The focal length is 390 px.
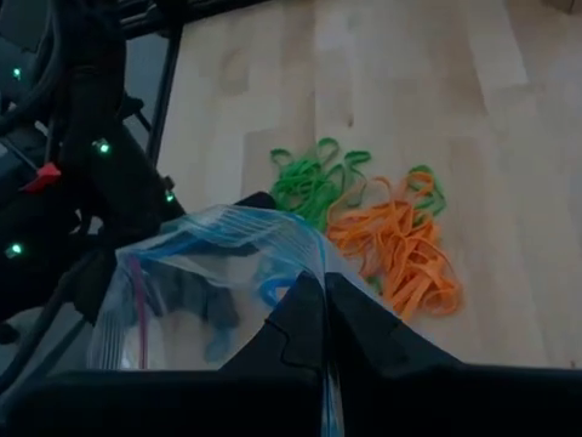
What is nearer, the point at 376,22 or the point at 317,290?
the point at 317,290

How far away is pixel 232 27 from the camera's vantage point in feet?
1.82

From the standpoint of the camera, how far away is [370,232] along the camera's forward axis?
1.193 ft

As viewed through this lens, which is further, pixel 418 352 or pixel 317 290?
pixel 317 290

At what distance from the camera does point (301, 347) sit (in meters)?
0.06

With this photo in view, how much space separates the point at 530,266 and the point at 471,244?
4.7 centimetres

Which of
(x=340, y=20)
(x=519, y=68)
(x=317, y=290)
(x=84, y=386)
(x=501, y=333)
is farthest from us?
(x=340, y=20)

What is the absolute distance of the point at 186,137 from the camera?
1.611ft

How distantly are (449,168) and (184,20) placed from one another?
0.45m

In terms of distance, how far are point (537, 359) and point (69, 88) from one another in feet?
1.19

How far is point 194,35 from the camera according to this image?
570 millimetres

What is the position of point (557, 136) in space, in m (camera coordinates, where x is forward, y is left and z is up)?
(0.359, -0.239, 0.074)

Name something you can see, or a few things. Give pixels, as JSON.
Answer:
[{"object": "clear plastic bag", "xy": [197, 285]}]

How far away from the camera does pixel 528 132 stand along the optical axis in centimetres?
36.8

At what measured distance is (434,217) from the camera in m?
0.36

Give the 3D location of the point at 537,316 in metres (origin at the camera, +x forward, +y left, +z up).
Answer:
(0.305, -0.189, -0.075)

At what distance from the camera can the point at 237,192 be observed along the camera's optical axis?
0.43 m
